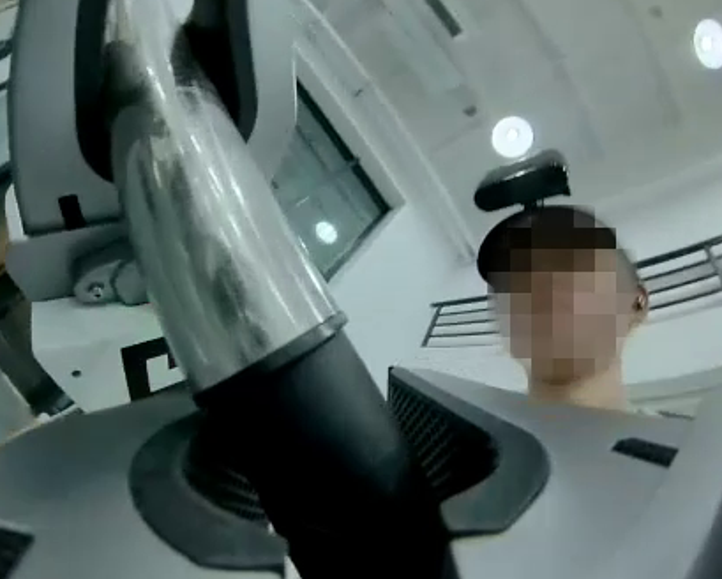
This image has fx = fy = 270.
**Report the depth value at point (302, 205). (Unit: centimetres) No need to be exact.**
Roughly 314 cm.

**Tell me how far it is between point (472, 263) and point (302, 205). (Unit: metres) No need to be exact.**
Roughly 2.79 m.

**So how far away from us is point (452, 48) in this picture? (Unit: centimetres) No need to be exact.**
Roughly 271 cm.

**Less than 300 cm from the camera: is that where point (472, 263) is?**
No.

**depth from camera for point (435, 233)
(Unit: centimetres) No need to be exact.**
Roughly 414 cm.

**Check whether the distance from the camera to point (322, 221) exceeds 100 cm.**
Yes.

